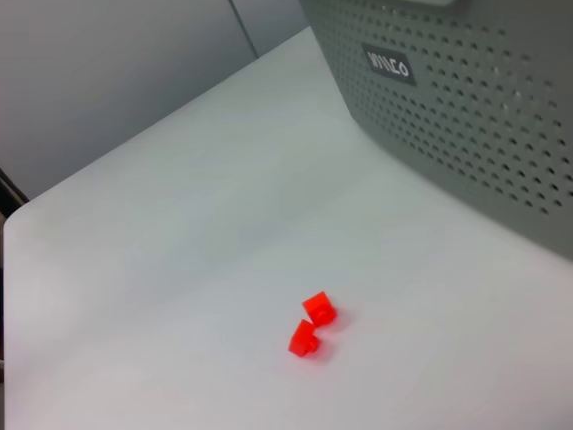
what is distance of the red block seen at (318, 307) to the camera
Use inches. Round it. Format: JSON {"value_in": 14}
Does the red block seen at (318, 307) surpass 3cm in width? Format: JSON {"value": false}
